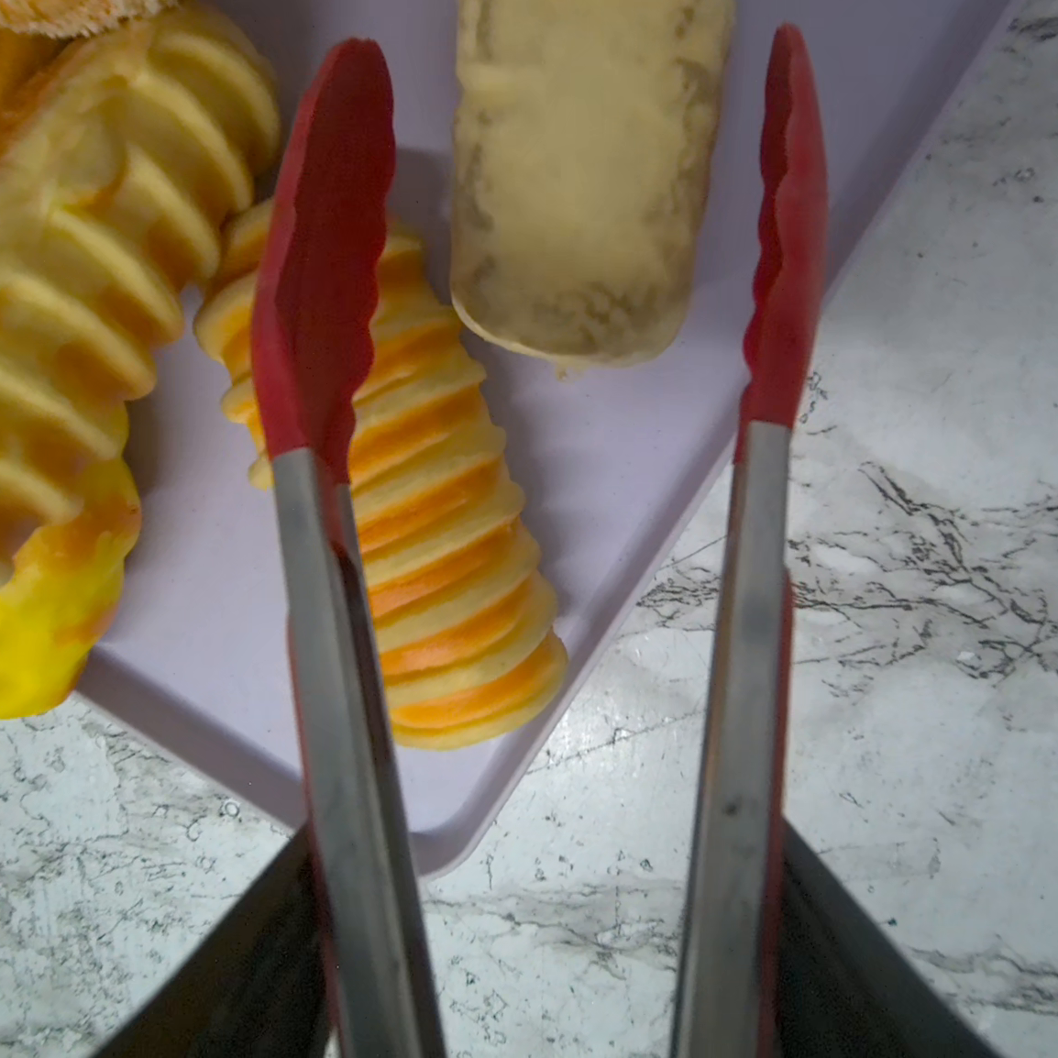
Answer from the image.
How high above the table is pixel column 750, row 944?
5.0 inches
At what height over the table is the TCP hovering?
4.2 inches
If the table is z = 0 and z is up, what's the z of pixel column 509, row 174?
1.9 inches
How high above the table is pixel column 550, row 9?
2.0 inches
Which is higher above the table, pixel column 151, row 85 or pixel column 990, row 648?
pixel column 151, row 85
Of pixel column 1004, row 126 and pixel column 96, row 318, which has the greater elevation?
pixel column 96, row 318
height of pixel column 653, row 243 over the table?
1.9 inches
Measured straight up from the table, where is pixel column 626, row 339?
1.8 inches
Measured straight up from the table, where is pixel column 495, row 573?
1.5 inches
